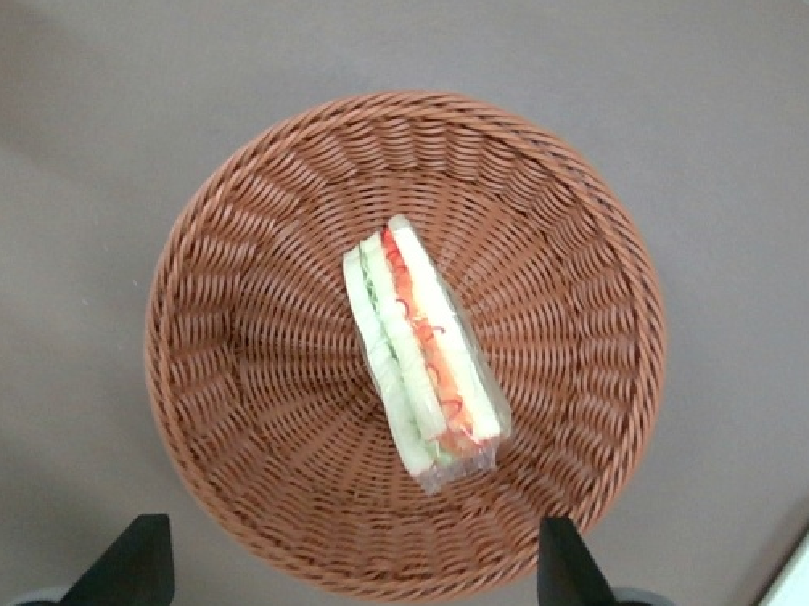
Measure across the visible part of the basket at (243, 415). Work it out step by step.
Actual span ≈ 28.9 cm
Edge pixels: (198, 498), (610, 193)
Span in pixels = sqrt((610 - 198)^2 + (498 - 193)^2) = 513 px
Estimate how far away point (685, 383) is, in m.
0.40
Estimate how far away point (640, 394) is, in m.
0.34
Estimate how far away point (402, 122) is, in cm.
34.0
